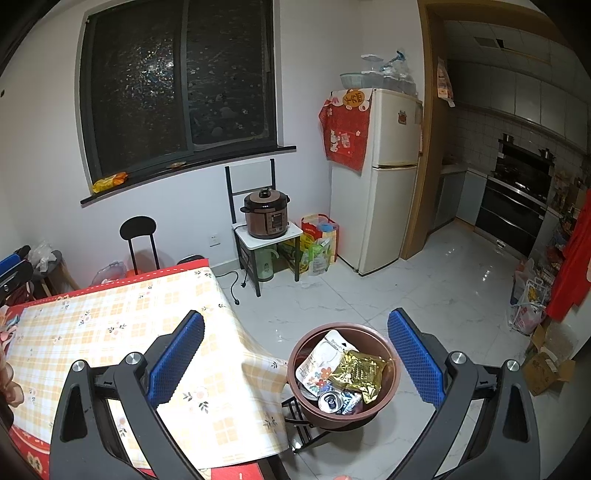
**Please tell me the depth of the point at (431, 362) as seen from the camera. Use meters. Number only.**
0.07

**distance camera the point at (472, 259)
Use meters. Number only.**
1.83

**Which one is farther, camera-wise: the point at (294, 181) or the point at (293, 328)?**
point at (294, 181)

